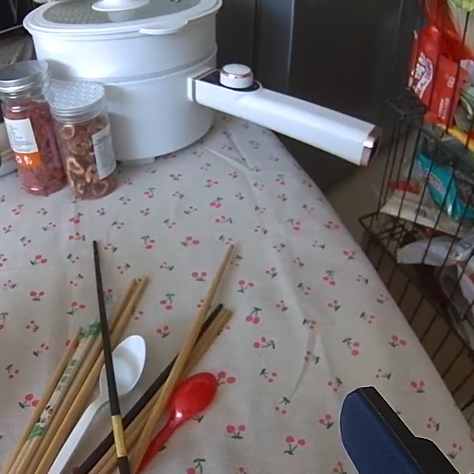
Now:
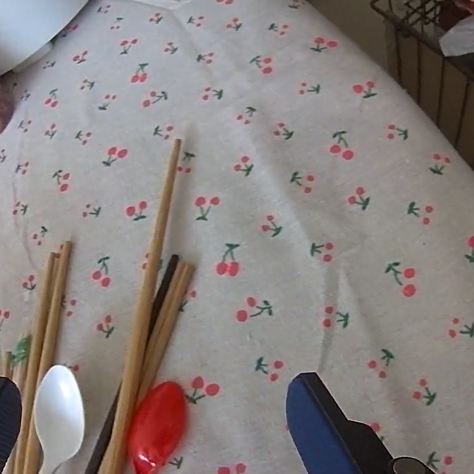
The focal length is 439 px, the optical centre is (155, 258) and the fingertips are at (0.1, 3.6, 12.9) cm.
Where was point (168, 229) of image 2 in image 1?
[217, 290]
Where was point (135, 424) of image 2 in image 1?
[177, 390]
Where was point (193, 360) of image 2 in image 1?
[221, 362]
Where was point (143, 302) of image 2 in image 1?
[196, 324]
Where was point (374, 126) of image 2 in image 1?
[350, 273]
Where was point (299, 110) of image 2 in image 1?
[310, 254]
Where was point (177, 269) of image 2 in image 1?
[221, 312]
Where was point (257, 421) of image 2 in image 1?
[256, 401]
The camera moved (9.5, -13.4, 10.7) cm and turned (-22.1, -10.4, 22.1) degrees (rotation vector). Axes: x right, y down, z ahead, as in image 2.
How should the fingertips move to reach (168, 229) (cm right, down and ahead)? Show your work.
Match in image 1: (217, 290)
Lens distortion: small
With the camera's turn undone = (217, 290) rotated by (22.1, 10.4, -22.1) degrees = (280, 71)
Disparity in y = 71 - 229 = -158 px
Pixels from centre = 71 - 258 = -187 px
Depth = (focal length · move down - pixels from centre · move ahead) / disparity = (439 · (-13.4) - (-187) · 10.7) / (-158) = (-5882.6 - (-2000.9)) / (-158) = -3881.7 / (-158) = 24.6 cm
Right of the camera = (x - centre x) · depth / focal length = (168 - 155) · 24.6 / 439 = 0.7 cm
Down from the camera = (y - centre y) · depth / focal length = (229 - 258) · 24.6 / 439 = -1.6 cm
From the fingertips = (right, down, depth) - fingertips = (0.7, -1.6, 24.6) - (0.1, 3.6, 12.9) = (0.6, -5.2, 11.7) cm
Would the fingertips close on that exact spot? no
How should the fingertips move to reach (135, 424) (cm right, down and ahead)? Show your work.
Match in image 1: (177, 390)
Lens distortion: small
With the camera's turn undone = (177, 390) rotated by (22.1, 10.4, -22.1) degrees = (271, 188)
Disparity in y = 188 - 424 = -236 px
Pixels from centre = 188 - 258 = -70 px
Depth = (focal length · move down - pixels from centre · move ahead) / disparity = (439 · (-13.4) - (-70) · 10.7) / (-236) = (-5882.6 - (-749)) / (-236) = -5133.6 / (-236) = 21.8 cm
Right of the camera ≈ -1.1 cm
Down from the camera ≈ 8.6 cm
From the fingertips = (right, down, depth) - fingertips = (-1.1, 8.6, 21.8) - (0.1, 3.6, 12.9) = (-1.2, 5.0, 8.9) cm
Would the fingertips close on that exact spot? no
